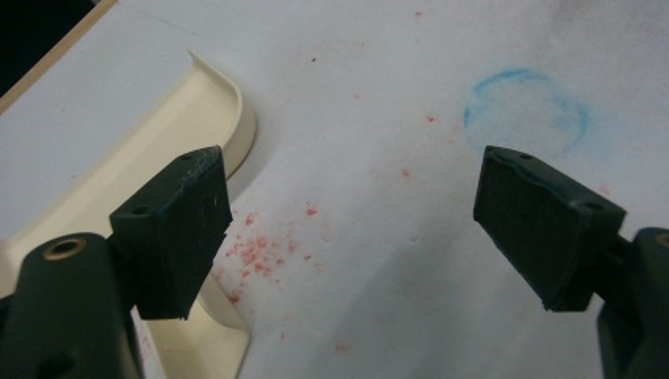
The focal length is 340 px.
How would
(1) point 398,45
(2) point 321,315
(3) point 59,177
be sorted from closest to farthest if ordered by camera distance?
(2) point 321,315
(1) point 398,45
(3) point 59,177

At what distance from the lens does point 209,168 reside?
9.7 centimetres

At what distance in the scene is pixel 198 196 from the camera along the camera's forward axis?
88 mm

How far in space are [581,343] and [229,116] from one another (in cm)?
19.2

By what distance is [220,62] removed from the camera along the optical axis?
0.23m

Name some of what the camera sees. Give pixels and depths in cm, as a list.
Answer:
- dustpan [150,149]: 21.6 cm

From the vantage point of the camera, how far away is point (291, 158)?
17.4cm

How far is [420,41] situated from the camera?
17.9 cm

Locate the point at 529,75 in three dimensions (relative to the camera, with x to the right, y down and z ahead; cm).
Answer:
(8.5, -5.0, 14.9)

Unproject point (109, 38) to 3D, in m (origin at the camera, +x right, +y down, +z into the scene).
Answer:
(-0.206, -0.138, 0.311)

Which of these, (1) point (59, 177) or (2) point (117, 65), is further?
(2) point (117, 65)

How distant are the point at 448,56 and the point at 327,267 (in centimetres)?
11.8

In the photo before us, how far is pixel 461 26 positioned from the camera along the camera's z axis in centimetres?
17.4

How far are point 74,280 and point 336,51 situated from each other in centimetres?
17.4

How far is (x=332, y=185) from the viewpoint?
0.16 meters

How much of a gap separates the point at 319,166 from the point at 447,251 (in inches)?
2.80

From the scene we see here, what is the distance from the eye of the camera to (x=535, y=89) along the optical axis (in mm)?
145

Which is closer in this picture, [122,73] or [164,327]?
[164,327]
